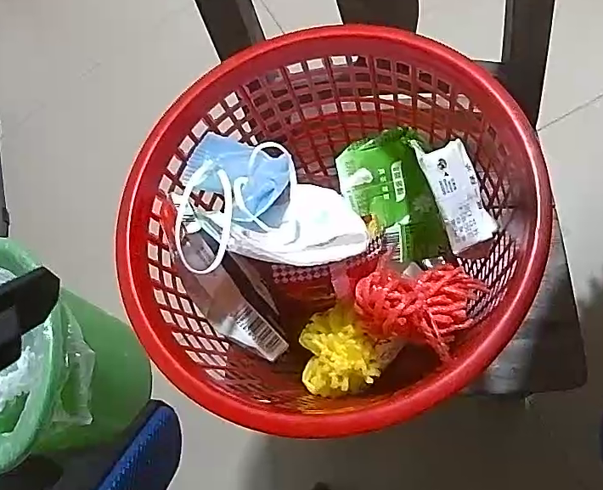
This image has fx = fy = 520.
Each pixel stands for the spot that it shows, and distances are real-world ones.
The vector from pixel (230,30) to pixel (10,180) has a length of 767 millimetres.
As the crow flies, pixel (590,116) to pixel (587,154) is 67 millimetres.
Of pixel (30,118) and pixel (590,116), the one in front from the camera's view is pixel (590,116).
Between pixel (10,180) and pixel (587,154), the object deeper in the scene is pixel (10,180).
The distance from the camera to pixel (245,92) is 292 millimetres.
